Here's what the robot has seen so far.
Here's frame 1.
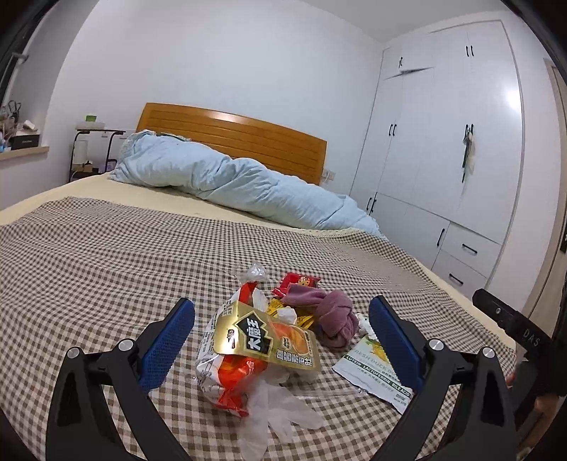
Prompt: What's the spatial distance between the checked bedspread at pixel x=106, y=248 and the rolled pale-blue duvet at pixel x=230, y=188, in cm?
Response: About 60.2 cm.

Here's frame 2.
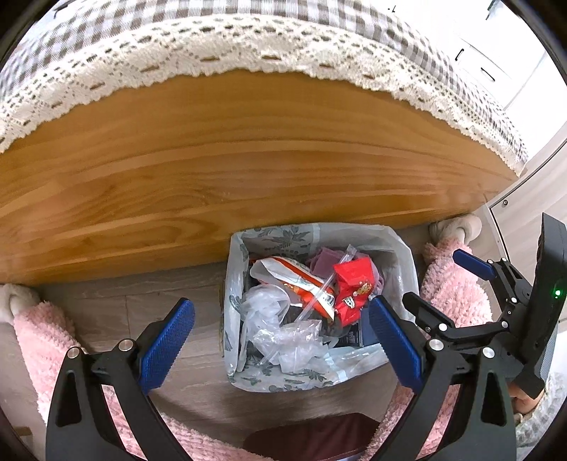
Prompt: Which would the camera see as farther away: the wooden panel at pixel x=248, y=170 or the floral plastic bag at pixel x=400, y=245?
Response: The floral plastic bag.

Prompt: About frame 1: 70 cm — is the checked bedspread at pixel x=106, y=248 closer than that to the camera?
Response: Yes.

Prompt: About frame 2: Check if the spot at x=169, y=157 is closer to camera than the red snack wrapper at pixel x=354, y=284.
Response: Yes.

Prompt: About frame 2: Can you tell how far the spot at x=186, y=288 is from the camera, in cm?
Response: About 41.0 cm.

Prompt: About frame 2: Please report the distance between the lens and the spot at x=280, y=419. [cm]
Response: About 33.8 cm.

